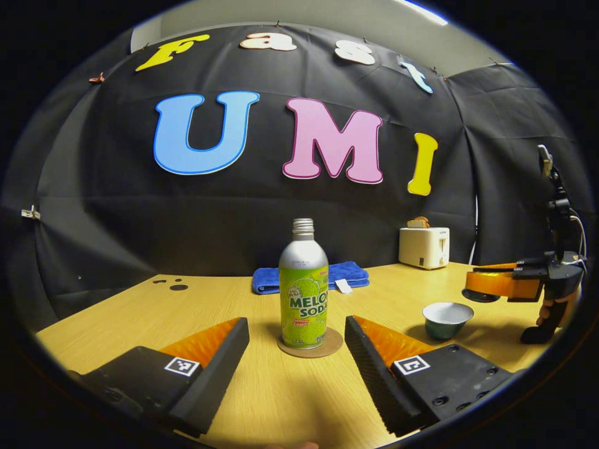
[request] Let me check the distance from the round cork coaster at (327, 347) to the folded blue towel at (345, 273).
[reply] The distance is about 13.4 inches.
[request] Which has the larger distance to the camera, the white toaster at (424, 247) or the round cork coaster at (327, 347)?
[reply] The white toaster is the farther one.
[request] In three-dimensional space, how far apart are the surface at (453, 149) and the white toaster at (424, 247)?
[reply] Around 23.4 inches, point to point.
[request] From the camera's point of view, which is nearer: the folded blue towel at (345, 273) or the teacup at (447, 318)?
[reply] Going with the teacup.
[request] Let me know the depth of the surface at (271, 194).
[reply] It's 21.7 inches away.
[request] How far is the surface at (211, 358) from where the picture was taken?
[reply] 2.9 inches or so.
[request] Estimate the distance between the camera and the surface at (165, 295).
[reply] Approximately 14.2 inches.
